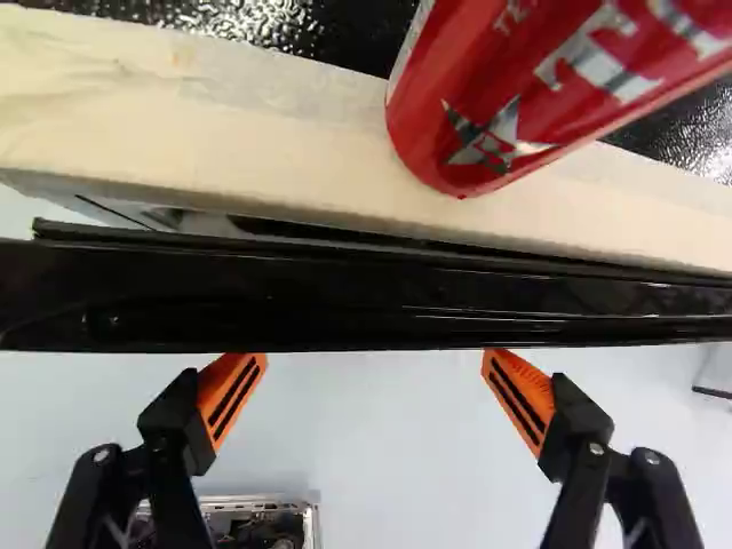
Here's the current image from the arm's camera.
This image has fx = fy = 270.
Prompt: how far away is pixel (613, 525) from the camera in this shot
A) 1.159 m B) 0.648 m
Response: A)

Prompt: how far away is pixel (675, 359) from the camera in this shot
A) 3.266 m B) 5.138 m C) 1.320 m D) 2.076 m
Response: C)

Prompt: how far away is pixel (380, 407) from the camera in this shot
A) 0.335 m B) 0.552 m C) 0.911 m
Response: C)

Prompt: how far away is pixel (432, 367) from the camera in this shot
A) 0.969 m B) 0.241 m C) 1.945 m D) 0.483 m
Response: A)

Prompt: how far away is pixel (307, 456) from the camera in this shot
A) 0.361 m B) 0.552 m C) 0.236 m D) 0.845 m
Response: D)

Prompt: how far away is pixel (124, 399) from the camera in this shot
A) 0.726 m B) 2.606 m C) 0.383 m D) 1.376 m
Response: A)

